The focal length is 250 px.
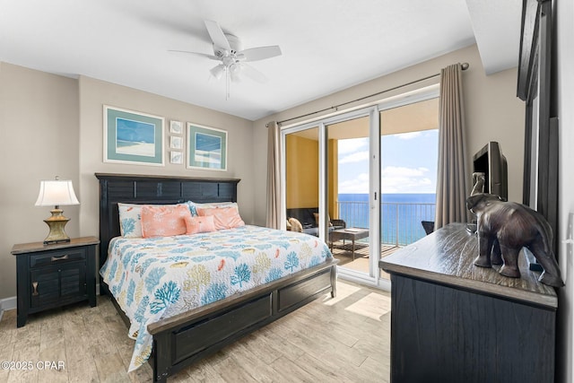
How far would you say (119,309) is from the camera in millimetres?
2475

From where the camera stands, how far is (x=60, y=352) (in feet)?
6.58

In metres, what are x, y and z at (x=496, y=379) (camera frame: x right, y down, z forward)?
(0.62, 0.55, 0.73)

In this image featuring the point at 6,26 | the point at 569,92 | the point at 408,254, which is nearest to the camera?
the point at 569,92

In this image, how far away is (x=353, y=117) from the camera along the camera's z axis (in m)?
3.61

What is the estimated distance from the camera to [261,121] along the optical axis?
493 cm

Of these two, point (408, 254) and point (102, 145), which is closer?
point (408, 254)

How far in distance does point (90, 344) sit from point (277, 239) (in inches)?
72.7

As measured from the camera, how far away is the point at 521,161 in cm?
223

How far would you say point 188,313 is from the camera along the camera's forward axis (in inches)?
69.1

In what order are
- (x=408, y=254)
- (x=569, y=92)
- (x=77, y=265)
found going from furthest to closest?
(x=77, y=265), (x=408, y=254), (x=569, y=92)

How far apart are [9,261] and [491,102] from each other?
211 inches

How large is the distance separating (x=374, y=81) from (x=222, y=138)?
2684mm

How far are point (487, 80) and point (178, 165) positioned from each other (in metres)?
4.03

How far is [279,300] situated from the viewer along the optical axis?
2391 mm

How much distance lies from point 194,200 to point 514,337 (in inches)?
154

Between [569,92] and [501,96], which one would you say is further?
[501,96]

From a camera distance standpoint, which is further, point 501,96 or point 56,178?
point 56,178

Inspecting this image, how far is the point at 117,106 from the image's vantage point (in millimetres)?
3354

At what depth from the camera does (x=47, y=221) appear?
105 inches

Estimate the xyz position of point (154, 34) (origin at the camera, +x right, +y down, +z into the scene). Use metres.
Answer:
(-1.22, -1.45, 2.29)

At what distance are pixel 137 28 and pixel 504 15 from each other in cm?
287

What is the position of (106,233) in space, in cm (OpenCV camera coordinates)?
(-231, 54, 318)
